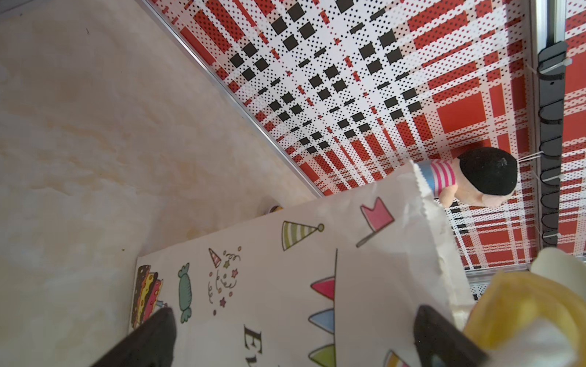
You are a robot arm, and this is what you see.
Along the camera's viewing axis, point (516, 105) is 435 mm out.
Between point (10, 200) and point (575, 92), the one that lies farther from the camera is point (575, 92).
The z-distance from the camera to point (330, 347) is 107 mm.
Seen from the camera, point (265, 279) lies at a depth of 139 mm.
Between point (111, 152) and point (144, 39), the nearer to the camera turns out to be point (111, 152).
